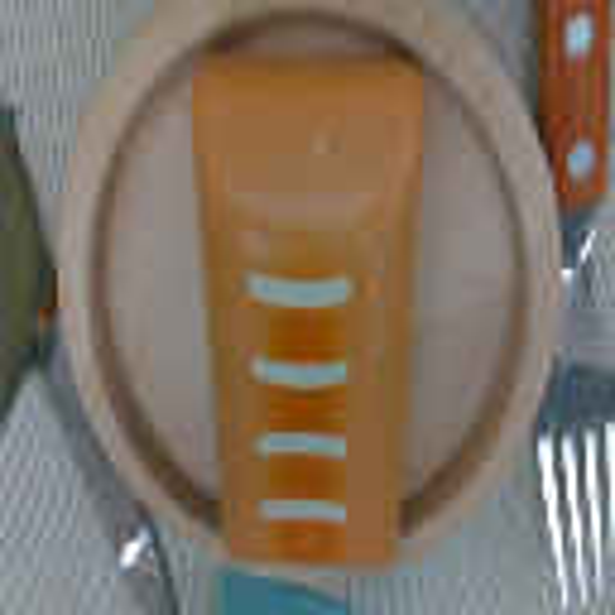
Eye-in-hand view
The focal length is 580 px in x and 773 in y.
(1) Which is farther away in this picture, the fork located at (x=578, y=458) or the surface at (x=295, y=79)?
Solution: fork located at (x=578, y=458)
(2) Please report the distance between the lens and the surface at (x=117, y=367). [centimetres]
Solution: 16.8
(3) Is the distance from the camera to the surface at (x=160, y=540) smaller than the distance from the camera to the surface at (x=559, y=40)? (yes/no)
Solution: No
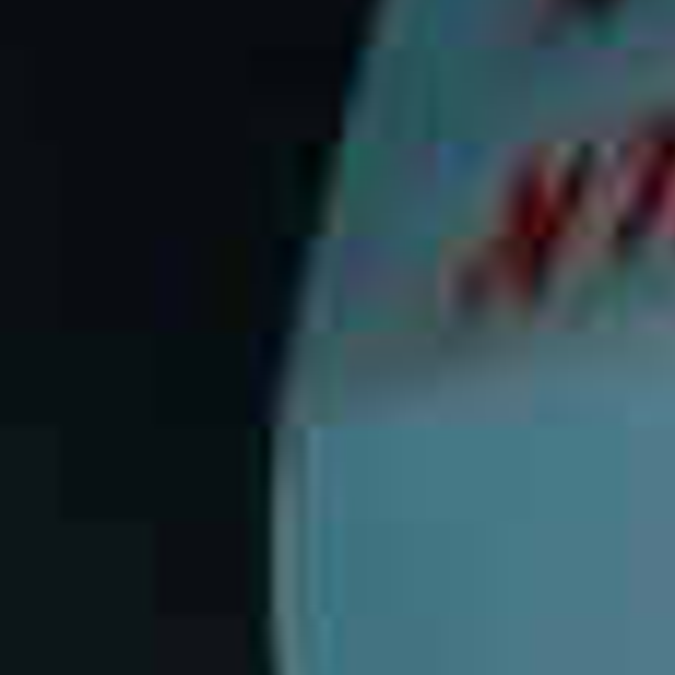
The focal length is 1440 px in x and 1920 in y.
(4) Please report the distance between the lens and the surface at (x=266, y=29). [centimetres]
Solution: 10.6
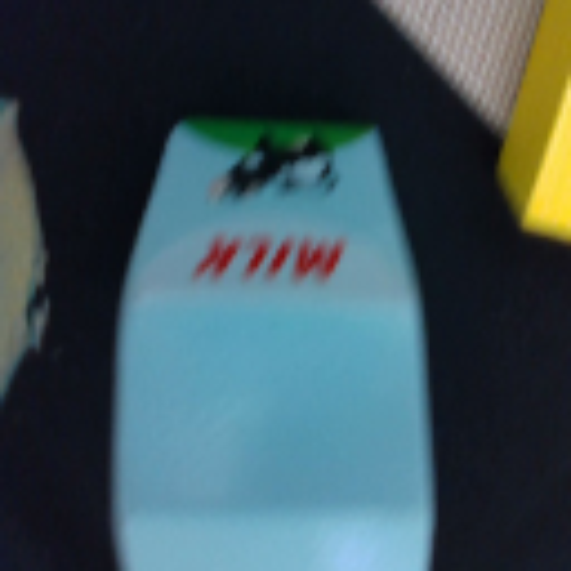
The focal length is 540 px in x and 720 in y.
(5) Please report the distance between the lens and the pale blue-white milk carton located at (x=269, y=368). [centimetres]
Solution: 9.8
